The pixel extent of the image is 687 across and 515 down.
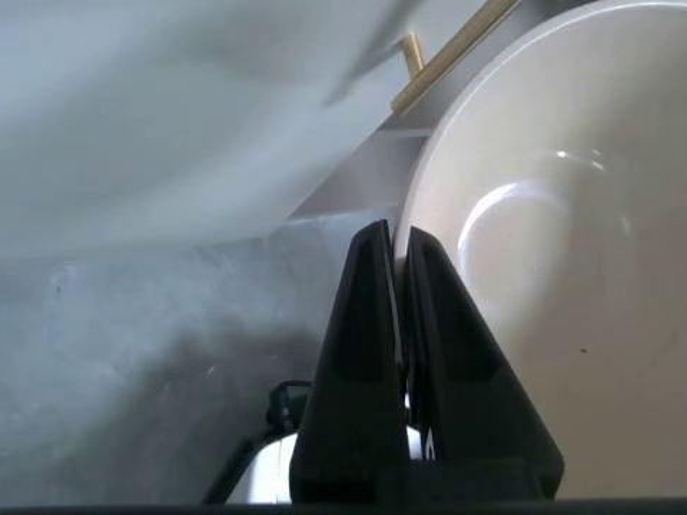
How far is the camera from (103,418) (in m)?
0.65

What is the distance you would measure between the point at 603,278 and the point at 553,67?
78 millimetres

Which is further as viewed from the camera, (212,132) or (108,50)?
(212,132)

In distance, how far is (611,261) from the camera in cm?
16.2

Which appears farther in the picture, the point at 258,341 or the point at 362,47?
the point at 258,341

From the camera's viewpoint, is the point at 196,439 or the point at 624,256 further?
the point at 196,439

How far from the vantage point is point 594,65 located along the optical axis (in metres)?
0.13

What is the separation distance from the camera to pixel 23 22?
0.523 ft

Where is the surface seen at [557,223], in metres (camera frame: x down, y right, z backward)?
(-0.012, 0.076, -0.163)

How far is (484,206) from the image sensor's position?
158 mm

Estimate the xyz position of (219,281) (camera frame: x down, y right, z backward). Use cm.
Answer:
(3.7, -19.5, -74.4)

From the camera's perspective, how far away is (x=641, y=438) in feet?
0.46

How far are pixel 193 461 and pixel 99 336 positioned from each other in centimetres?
22.6

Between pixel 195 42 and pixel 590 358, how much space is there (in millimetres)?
194

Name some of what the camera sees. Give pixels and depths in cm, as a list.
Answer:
- bowl [633,245]: 16.1 cm

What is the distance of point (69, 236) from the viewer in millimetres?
450

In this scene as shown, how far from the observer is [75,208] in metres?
0.37

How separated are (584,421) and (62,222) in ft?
1.35
